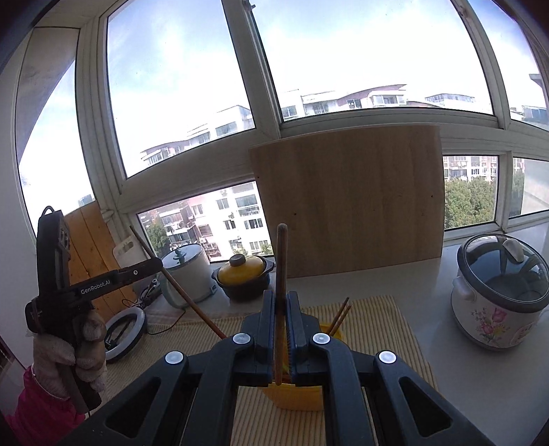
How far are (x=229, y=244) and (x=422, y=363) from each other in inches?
28.79

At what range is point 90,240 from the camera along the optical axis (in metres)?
0.591

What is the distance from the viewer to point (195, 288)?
637mm

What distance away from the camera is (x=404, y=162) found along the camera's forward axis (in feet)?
1.628

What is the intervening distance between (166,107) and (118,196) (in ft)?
1.381

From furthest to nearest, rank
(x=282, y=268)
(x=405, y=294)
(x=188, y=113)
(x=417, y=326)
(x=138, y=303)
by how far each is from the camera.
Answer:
(x=138, y=303) > (x=188, y=113) > (x=405, y=294) > (x=417, y=326) > (x=282, y=268)

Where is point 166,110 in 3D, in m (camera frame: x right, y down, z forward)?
(-0.377, -0.402, 0.618)

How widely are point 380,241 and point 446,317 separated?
0.299m

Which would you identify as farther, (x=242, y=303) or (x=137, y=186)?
(x=137, y=186)

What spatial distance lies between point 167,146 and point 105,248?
1.520 ft

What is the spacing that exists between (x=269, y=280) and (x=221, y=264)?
0.860ft

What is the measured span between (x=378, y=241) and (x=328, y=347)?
588mm

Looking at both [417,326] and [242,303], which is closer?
[417,326]

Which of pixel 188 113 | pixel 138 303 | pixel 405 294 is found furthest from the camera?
pixel 138 303

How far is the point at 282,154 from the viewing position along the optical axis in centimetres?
56.0

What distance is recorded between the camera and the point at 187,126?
2.070ft

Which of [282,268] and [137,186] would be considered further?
[137,186]

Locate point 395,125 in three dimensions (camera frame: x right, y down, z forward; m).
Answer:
(0.322, -0.268, 0.473)

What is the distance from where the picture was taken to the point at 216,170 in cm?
63.9

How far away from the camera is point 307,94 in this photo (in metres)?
0.574

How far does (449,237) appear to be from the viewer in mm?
598

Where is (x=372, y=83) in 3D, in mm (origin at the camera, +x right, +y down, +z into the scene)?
(303, -445, 522)

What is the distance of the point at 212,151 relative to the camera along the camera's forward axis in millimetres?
620
